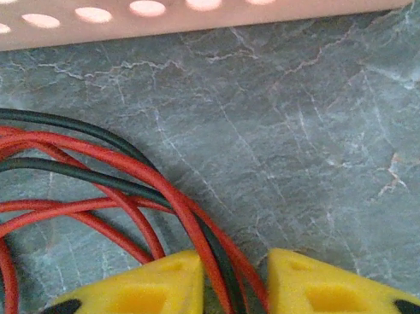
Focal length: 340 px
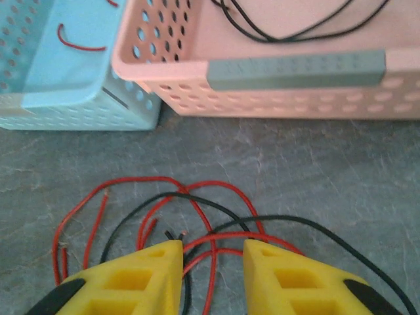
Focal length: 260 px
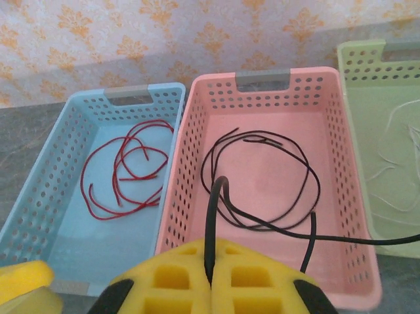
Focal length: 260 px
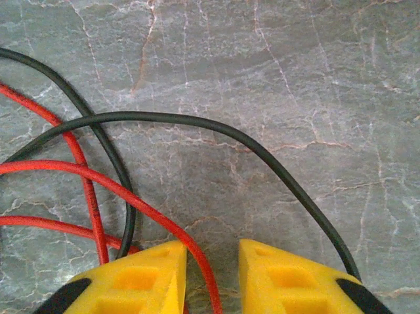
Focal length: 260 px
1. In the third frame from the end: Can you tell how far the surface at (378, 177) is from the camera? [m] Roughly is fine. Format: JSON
{"value_m": 0.17}
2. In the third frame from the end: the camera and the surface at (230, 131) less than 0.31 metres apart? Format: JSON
{"value": true}
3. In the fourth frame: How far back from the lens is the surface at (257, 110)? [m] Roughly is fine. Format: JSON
{"value_m": 0.09}
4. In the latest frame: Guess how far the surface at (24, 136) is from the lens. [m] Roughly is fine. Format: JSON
{"value_m": 0.10}
